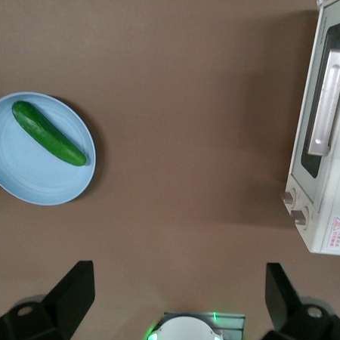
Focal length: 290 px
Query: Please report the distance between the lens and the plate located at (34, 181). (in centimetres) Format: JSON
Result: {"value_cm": 60.1}
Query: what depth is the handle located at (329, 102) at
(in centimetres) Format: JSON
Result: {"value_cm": 36.7}
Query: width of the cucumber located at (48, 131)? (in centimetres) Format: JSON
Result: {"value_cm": 4.1}
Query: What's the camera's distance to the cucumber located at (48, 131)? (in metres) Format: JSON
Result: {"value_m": 0.537}
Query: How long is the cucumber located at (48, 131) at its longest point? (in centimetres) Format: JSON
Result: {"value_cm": 16.1}
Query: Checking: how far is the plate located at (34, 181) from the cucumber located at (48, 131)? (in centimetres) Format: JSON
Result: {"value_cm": 13.3}
